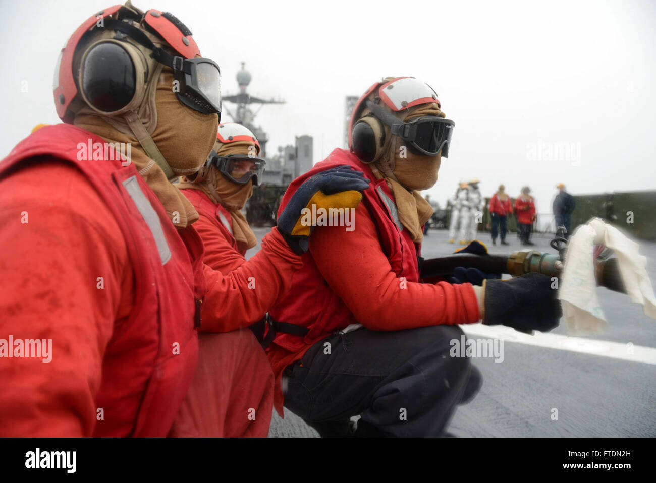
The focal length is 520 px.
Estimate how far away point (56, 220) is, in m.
0.65
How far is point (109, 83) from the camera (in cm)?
84.3
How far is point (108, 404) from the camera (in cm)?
76.7
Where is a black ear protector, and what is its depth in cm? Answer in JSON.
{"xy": [112, 76], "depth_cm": 84.6}
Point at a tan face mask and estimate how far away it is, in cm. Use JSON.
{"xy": [170, 140], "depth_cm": 95.3}
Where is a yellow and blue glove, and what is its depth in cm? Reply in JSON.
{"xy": [322, 197], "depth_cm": 112.1}
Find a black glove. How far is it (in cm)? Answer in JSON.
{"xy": [522, 303], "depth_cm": 113.1}
